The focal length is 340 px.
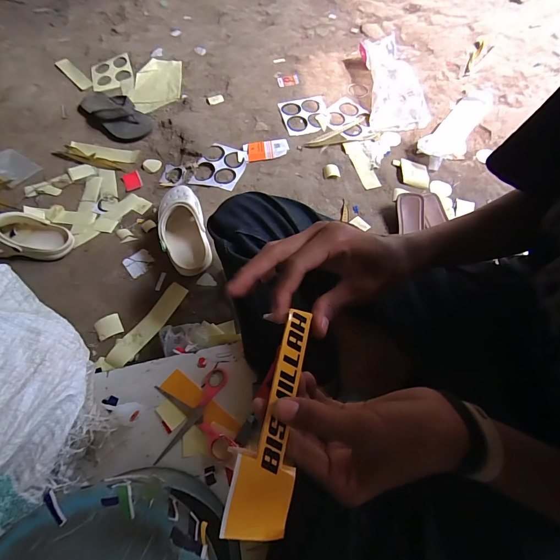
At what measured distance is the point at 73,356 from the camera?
0.475m

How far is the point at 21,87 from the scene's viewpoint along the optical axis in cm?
107.3

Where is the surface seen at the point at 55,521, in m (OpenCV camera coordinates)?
(-0.205, 0.221, 0.306)

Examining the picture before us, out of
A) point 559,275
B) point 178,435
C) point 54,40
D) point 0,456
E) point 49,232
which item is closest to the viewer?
point 559,275

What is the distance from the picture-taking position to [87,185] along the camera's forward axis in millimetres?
900

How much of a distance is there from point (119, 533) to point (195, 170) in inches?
30.73

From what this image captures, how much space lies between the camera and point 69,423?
42.4 cm

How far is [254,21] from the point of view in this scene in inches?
45.99

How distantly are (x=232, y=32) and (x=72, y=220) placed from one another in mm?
833

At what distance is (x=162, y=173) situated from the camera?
0.917m

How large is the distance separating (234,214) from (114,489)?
37.6cm

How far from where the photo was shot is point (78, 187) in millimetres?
895

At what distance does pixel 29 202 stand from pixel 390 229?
2.996 feet

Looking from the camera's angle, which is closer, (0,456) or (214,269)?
(0,456)

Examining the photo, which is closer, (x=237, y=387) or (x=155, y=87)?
(x=237, y=387)

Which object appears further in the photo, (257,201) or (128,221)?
(128,221)

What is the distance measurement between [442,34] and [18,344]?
141.8 cm

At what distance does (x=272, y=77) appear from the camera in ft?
3.368

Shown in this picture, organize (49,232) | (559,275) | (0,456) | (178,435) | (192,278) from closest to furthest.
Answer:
(559,275) → (0,456) → (178,435) → (192,278) → (49,232)

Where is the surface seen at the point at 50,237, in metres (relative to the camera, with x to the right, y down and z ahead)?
(-0.539, -0.100, 0.791)

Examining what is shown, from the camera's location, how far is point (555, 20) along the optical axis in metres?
1.136

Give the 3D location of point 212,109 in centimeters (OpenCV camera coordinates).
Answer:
(-19.4, -49.1, 97.0)

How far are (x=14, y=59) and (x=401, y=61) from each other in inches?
50.65
